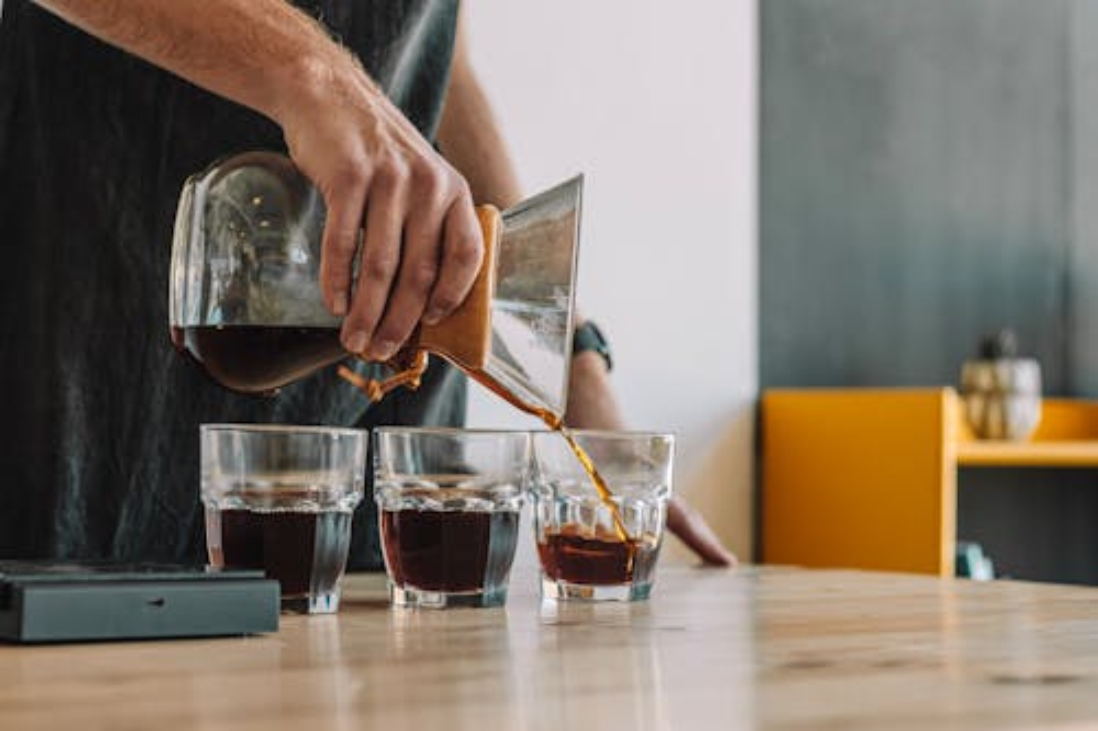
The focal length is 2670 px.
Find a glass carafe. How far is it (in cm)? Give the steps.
Location: (293, 323)
Endpoints: (174, 266), (569, 310)
Size in the image = √((569 - 174)² + (310 - 266)²) = 397 px
Physical size ≈ 20.6 cm
Depth = focal length × physical size / size in the image = 2670 × 20.6 / 397 = 138.5 cm
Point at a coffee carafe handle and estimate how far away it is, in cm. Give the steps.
Location: (473, 310)
Endpoints: (455, 363), (497, 209)
Size in the image = √((497 - 455)² + (363 - 209)²) = 160 px
Physical size ≈ 8.2 cm
Depth = focal length × physical size / size in the image = 2670 × 8.2 / 160 = 136.8 cm
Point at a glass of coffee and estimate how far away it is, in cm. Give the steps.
Location: (284, 505)
Endpoints: (253, 424), (323, 613)
Size in the image = √((323 - 253)² + (613 - 424)²) = 202 px
Physical size ≈ 10.4 cm
Depth = focal length × physical size / size in the image = 2670 × 10.4 / 202 = 137.5 cm
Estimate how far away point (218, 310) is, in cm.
137.6
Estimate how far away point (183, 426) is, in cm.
177.4
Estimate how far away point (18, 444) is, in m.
1.76
